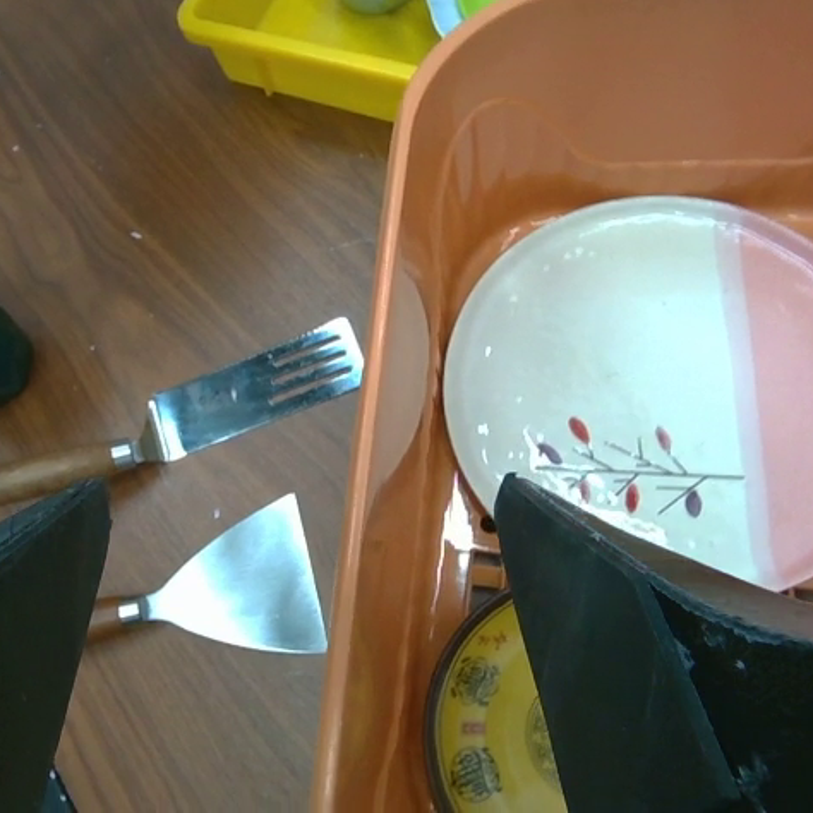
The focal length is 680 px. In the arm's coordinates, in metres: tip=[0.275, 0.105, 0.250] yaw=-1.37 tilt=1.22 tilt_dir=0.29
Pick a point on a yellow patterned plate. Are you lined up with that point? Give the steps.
Yellow patterned plate: at (489, 752)
Going straight down, the gripper lands at: (353, 540)
Gap right in the image ~ 0.039 m
Gap up in the image ~ -0.077 m
Image right, in the arm's axes = (cos(yaw), sin(yaw)) = (cos(-1.37), sin(-1.37)) = (0.199, -0.980)
Image up, in the arm's axes = (-sin(yaw), cos(yaw)) = (0.980, 0.199)
Move = gap right * image right + gap up * image up = 0.039 * (0.199, -0.980) + (-0.077) * (0.980, 0.199) = (-0.068, -0.054) m
Goal = tip + move = (0.275, 0.105) + (-0.068, -0.054) = (0.207, 0.051) m
Distance to move = sqrt((-0.068)**2 + (-0.054)**2) = 0.087 m
Lined up (within 0.02 m)? 0.087 >= 0.02, so no
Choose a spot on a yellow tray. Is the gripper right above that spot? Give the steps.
Yellow tray: at (290, 42)
Going straight down, the gripper lands at: (353, 540)
Gap right in the image ~ -0.048 m
Gap up in the image ~ 0.324 m
Image right, in the arm's axes = (cos(yaw), sin(yaw)) = (cos(-1.37), sin(-1.37)) = (0.199, -0.980)
Image up, in the arm's axes = (-sin(yaw), cos(yaw)) = (0.980, 0.199)
Move = gap right * image right + gap up * image up = -0.048 * (0.199, -0.980) + 0.324 * (0.980, 0.199) = (0.308, 0.112) m
Goal = tip + move = (0.275, 0.105) + (0.308, 0.112) = (0.583, 0.217) m
Distance to move = sqrt(0.308**2 + 0.112**2) = 0.328 m
Lined up (within 0.02 m)? 0.328 >= 0.02, so no
